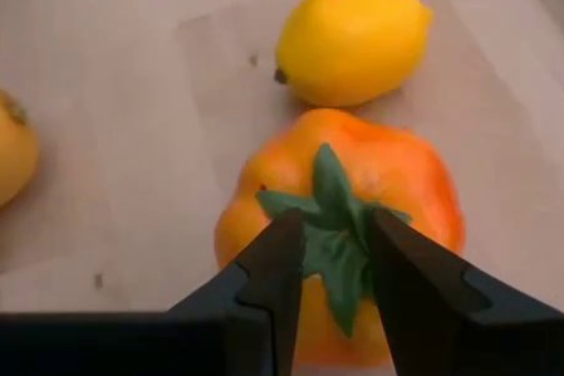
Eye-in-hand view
Q: I'm trying to aim at the lemon — tell me the sideways and up/down shift. Report lengths in inches.
A: 0.3 right / 1.7 up
Q: Estimate the straight-line distance from the gripper tips to the green stem. Report lengths in inches. Just the number.
A: 0.3
Q: How far is the lemon beyond where the jaws currently end, along the gripper axis? Report lengths in inches. Just the number.
A: 2.3
